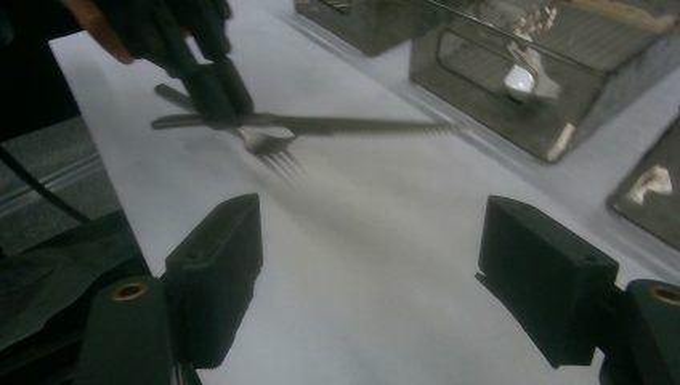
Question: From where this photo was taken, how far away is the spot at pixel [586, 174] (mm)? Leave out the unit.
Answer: 245

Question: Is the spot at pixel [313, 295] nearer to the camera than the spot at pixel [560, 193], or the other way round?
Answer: spot at pixel [313, 295]

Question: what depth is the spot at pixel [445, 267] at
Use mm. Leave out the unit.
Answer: 207

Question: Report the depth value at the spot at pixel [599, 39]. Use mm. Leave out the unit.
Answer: 350

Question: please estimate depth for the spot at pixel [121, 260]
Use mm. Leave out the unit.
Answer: 264

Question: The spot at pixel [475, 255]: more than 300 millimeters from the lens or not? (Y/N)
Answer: N

